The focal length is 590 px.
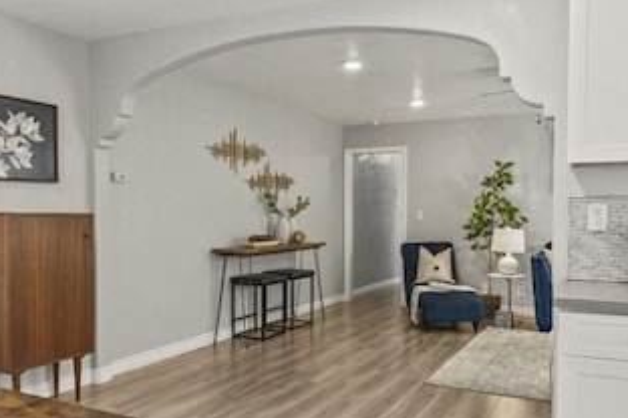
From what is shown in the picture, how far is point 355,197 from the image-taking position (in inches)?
349

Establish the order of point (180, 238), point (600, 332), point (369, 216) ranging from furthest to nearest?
1. point (369, 216)
2. point (180, 238)
3. point (600, 332)

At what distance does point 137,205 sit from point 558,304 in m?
3.56

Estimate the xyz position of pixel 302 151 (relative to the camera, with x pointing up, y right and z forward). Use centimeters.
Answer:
(70, -14, 745)

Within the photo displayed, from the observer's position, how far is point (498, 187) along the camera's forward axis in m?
7.14

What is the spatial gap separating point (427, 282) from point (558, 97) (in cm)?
416

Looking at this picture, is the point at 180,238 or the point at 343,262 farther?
the point at 343,262

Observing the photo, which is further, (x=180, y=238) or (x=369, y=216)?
(x=369, y=216)

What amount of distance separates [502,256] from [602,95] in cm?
492

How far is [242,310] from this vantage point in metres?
6.14

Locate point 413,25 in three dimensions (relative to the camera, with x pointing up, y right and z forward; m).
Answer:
(0.98, 0.54, 3.26)

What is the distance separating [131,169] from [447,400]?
301 cm

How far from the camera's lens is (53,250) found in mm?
3653

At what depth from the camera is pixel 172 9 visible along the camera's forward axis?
370 cm

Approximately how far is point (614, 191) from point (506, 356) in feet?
8.67

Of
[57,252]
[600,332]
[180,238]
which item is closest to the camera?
[600,332]

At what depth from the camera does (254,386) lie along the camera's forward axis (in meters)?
4.18

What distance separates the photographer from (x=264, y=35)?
369 cm

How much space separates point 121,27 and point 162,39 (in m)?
0.28

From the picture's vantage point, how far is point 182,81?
17.8ft

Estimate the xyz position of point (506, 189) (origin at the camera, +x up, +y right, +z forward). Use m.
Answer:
(0.22, 2.38, 7.38)

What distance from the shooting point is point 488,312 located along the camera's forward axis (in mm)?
6644

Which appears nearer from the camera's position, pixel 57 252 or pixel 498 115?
pixel 57 252
